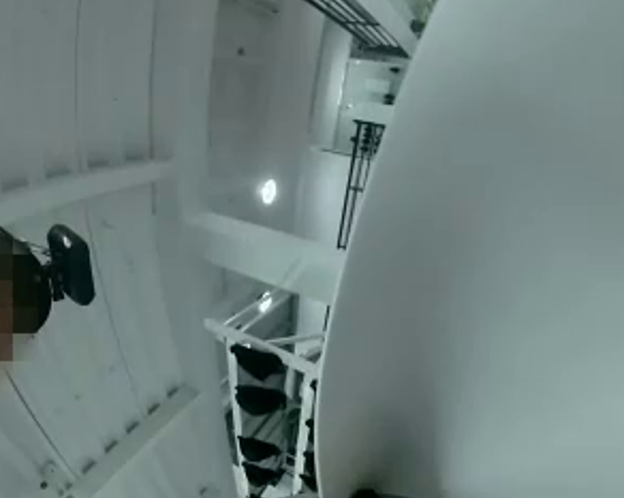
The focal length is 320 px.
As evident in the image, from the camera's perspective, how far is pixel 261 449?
149.8 centimetres

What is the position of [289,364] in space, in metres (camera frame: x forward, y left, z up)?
(1.208, 0.095, -0.445)

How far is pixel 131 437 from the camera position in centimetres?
205.2

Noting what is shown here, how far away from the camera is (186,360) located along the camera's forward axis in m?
2.46

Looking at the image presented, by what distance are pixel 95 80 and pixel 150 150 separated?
0.51 metres

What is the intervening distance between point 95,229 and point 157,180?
1.474 ft

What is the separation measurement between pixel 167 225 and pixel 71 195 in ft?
2.17

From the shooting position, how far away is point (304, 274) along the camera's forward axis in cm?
167.5

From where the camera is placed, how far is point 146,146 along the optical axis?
5.911 ft

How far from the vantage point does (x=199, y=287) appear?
234.8 cm

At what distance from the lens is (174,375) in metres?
2.39

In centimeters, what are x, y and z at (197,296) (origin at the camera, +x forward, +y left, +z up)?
(235.6, 85.2, -32.3)

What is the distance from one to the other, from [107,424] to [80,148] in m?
1.81

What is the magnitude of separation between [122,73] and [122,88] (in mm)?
75

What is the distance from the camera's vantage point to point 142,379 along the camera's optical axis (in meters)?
2.14

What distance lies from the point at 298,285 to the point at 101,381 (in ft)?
4.91

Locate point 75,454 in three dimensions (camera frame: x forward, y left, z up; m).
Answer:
(1.713, 1.710, -1.295)

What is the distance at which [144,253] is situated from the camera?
6.446ft

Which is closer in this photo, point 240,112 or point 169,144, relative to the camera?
point 169,144
